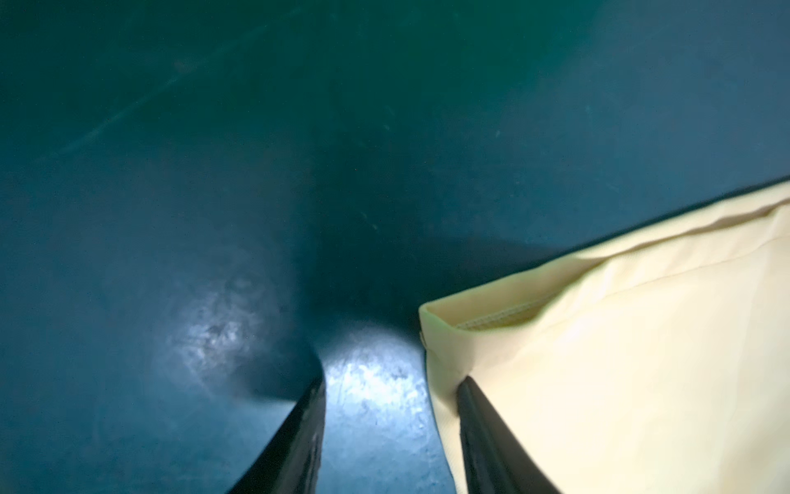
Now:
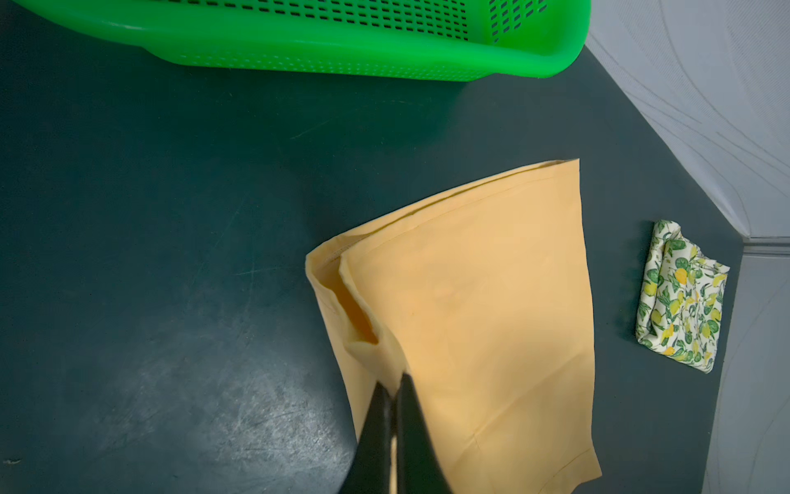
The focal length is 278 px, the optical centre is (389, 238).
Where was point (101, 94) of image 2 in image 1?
out of view
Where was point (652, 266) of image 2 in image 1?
out of view
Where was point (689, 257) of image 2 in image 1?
out of view
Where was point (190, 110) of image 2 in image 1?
out of view
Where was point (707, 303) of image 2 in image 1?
out of view
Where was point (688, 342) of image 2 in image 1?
out of view
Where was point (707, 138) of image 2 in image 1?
out of view
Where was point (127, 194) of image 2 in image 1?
out of view
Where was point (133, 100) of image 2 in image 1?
out of view
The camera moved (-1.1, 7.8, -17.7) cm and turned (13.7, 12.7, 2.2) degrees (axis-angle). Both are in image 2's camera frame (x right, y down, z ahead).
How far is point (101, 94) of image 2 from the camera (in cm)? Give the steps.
Match in image 1: out of view, so can't triangulate
Estimated depth: about 18.2 cm
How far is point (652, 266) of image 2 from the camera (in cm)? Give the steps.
Match in image 1: out of view, so can't triangulate
Estimated depth: about 42.0 cm
